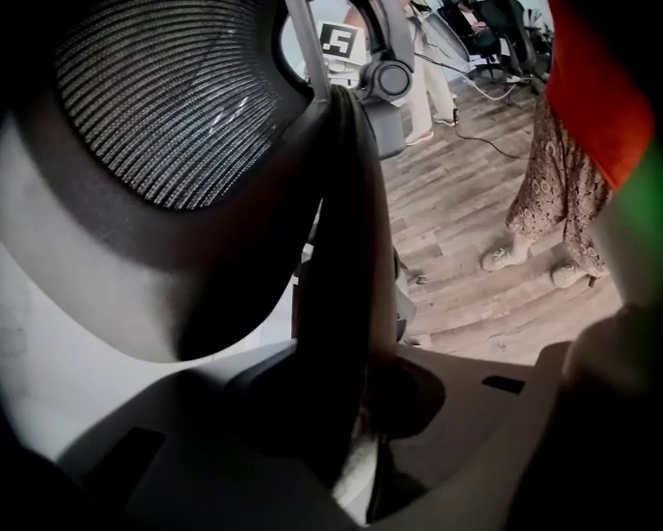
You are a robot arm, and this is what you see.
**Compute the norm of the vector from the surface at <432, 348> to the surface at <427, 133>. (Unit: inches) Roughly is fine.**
70 inches.

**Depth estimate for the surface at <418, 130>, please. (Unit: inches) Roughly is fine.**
43 inches.

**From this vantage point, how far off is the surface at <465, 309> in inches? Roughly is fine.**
26 inches.

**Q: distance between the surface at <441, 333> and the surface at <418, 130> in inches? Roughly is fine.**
68 inches.

